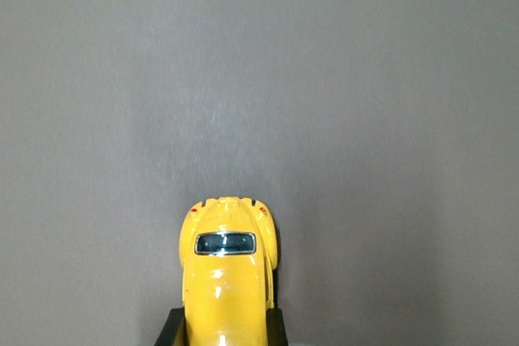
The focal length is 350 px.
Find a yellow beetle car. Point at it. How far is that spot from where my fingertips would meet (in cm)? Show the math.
Where the fingertips would meet: pixel (227, 325), depth ≈ 16.4 cm
Yellow beetle car: pixel (228, 256), depth ≈ 15.0 cm
Forward = object depth - fingertip depth = 15.0 - 16.4 = -1.4 cm
Right of the fingertips ≈ 0.2 cm
Down from the fingertips ≈ -3.4 cm
Total distance = sqrt(forward^2 + right^2 + down^2) = sqrt((-1.4)^2 + 0.2^2 + (-3.4)^2) = 3.7 cm
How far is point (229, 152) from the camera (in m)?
0.185
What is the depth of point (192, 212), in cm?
16.1
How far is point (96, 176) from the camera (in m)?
0.188
